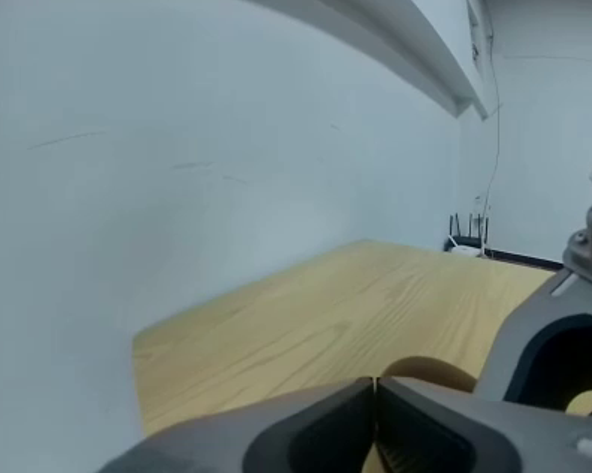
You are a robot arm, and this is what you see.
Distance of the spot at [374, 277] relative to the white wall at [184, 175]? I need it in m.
About 0.372 m.

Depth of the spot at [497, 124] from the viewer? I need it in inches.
About 52.6 in.

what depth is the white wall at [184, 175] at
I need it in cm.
About 37.5 cm.

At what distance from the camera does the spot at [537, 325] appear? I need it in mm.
About 59 mm.

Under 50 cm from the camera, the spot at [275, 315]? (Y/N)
Y.

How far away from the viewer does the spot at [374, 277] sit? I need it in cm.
About 39.3 cm.

